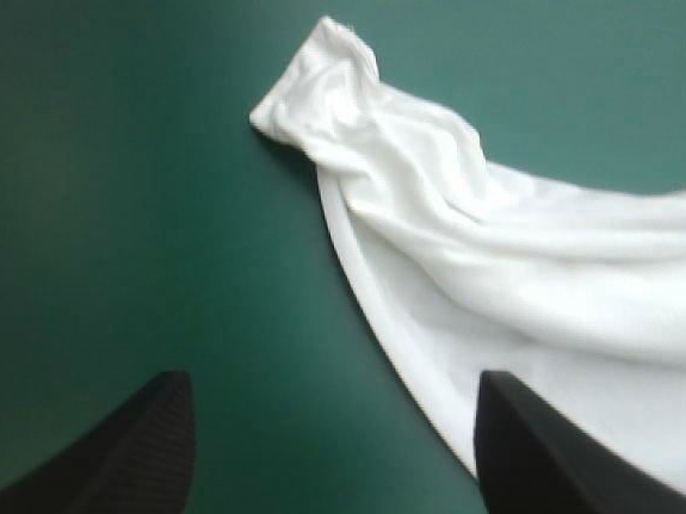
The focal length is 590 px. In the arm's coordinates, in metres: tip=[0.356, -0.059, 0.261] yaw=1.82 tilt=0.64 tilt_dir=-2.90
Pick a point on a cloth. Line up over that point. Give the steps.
Cloth: at (484, 265)
Where the gripper would land: (336, 419)
Offset right in the picture: about 0.078 m
Offset up in the picture: about 0.074 m
Picture right, in the arm's axes = (cos(yaw), sin(yaw)) = (cos(1.82), sin(1.82)) = (-0.247, 0.969)
Picture up, in the arm's axes = (-sin(yaw), cos(yaw)) = (-0.969, -0.247)
Move = offset right * picture right + offset up * picture up = 0.078 * (-0.247, 0.969) + 0.074 * (-0.969, -0.247) = (-0.091, 0.057) m
Goal = tip + move = (0.356, -0.059) + (-0.091, 0.057) = (0.265, -0.002) m
Length of the move = sqrt((-0.091)^2 + 0.057^2) = 0.107 m
Lined up before the move (within 0.02 m)? 0.107 >= 0.02, so no
